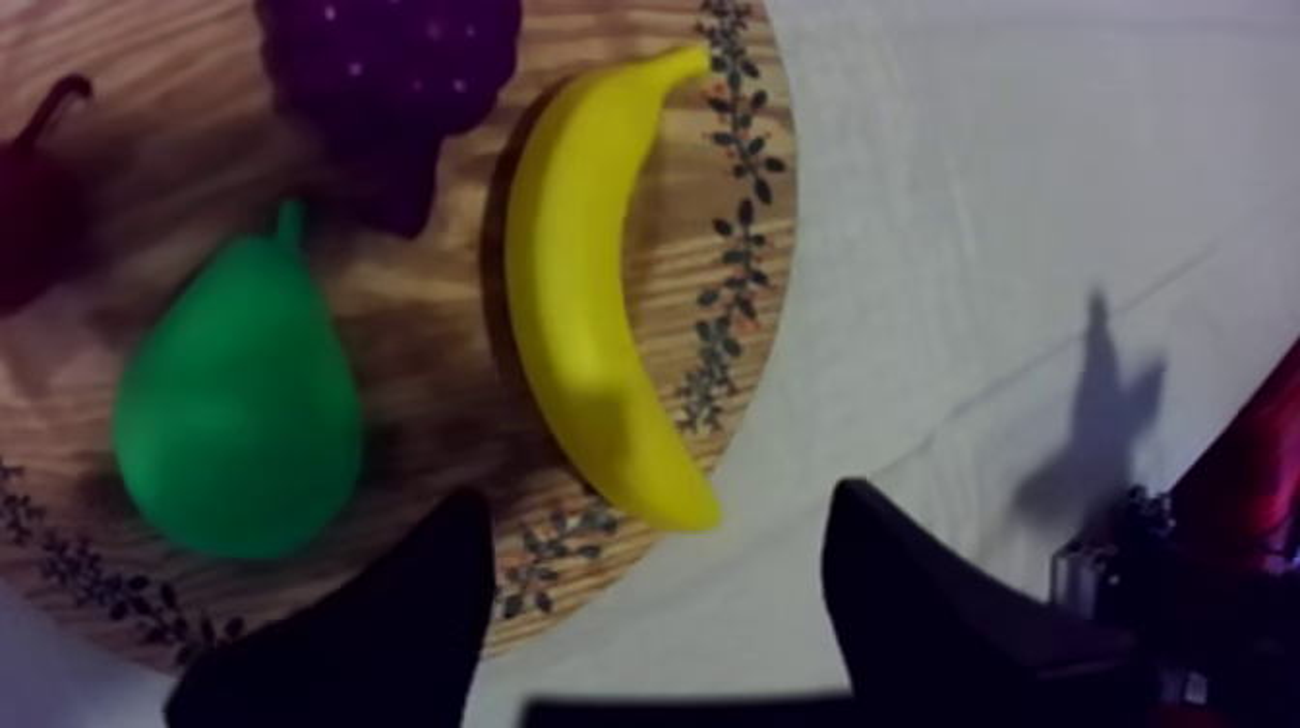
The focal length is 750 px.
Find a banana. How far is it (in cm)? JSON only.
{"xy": [589, 146], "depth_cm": 21.7}
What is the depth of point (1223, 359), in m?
0.468
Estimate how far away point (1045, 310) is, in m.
0.354
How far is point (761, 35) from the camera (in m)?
0.248
